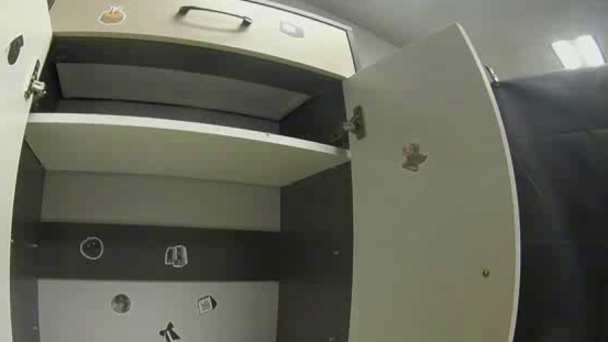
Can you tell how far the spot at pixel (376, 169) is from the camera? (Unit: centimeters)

52.9 cm from the camera.

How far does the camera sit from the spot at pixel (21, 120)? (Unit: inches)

Roughly 12.7 in from the viewpoint.

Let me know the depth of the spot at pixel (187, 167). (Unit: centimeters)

Close to 64.3 cm.

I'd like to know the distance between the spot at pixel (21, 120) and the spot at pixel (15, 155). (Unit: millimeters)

Estimated: 52 mm.

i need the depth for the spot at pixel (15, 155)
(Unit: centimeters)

Roughly 31.1 cm.

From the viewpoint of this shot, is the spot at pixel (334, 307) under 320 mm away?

no

